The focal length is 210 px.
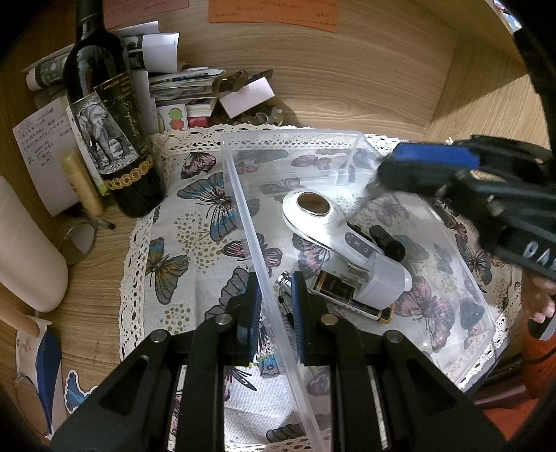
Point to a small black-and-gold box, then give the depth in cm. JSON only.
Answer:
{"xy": [334, 289], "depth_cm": 16.8}

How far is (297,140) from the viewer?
0.209 m

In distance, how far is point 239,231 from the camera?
0.696 feet

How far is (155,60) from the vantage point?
152 millimetres

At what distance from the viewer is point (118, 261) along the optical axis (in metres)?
0.183

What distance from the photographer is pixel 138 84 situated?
151mm

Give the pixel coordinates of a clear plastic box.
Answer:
(243, 209)

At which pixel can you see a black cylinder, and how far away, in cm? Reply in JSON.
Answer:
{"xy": [387, 242], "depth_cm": 18.4}

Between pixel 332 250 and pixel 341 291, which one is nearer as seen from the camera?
pixel 341 291

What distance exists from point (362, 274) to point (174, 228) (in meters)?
0.189

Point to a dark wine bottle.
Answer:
(108, 115)

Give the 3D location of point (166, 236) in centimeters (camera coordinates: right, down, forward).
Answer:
(-11.5, 1.2, 19.9)

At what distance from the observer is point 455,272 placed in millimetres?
201

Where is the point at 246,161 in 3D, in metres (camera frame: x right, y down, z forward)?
(-0.032, -0.065, 0.213)

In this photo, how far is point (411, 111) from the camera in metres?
0.382

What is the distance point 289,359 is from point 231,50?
383mm

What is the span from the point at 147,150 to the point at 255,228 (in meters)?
0.147

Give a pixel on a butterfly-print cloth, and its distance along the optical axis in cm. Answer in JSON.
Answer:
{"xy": [181, 250], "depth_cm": 19.1}

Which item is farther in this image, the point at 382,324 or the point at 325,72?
the point at 325,72

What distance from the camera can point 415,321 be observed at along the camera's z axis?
0.536 feet

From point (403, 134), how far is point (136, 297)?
0.599 metres

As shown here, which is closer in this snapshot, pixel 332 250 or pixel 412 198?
pixel 332 250

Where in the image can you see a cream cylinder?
[28, 250]
